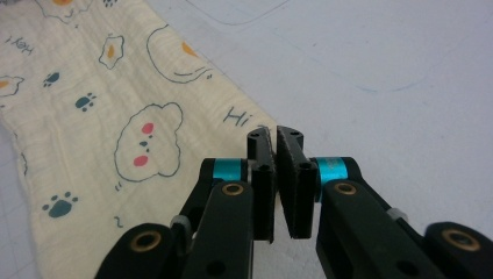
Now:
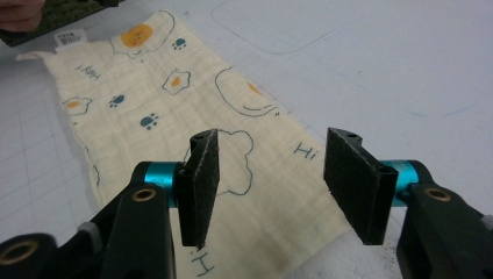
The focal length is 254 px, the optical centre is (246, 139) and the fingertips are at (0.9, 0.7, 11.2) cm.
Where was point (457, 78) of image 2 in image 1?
[411, 51]
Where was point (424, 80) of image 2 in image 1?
[379, 53]
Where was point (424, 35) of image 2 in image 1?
[385, 4]
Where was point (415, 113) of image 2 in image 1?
[366, 89]
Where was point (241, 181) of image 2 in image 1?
[170, 161]
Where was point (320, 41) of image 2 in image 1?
[275, 8]
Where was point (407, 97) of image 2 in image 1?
[360, 71]
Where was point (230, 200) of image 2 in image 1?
[158, 183]
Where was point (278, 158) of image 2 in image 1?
[207, 130]
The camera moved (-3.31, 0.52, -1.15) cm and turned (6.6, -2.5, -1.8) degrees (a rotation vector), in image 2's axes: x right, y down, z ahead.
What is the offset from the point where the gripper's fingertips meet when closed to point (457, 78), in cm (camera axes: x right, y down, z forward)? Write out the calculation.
In image 1: (411, 51)
Lens distortion: small
Corrected for the turn = (411, 51) rotated by (-6.6, 2.5, 1.8) degrees = (424, 86)
Parallax in x = 424 − 457 = -33 px
Pixels from centre = 424 − 246 = 178 px
Depth = (focal length × move right − pixels from centre × move ahead) / parallax = (254 × (-3.31) − 178 × (-1.15)) / (-33) = (-840.74 − (-204.7)) / (-33) = -636.04 / (-33) = 19.3 cm
Right of the camera ≈ 16.3 cm
Down from the camera ≈ -4.7 cm
From the fingertips = (right, down, depth) − fingertips = (16.3, -4.7, 19.3) − (0.9, 0.7, 11.2) = (15.4, -5.4, 8.1) cm
Between the fingers? no
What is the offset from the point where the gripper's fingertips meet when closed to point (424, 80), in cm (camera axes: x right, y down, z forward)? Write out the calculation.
In image 1: (379, 53)
Lens distortion: small
Corrected for the turn = (379, 53) rotated by (-6.6, 2.5, 1.8) degrees = (391, 87)
Parallax in x = 391 − 424 = -33 px
Pixels from centre = 391 − 246 = 145 px
Depth = (focal length × move right − pixels from centre × move ahead) / parallax = (254 × (-3.31) − 145 × (-1.15)) / (-33) = (-840.74 − (-166.75)) / (-33) = -673.99 / (-33) = 20.4 cm
Right of the camera ≈ 14.5 cm
Down from the camera ≈ -4.8 cm
From the fingertips = (right, down, depth) − fingertips = (14.5, -4.8, 20.4) − (0.9, 0.7, 11.2) = (13.6, -5.5, 9.2) cm
Between the fingers? no
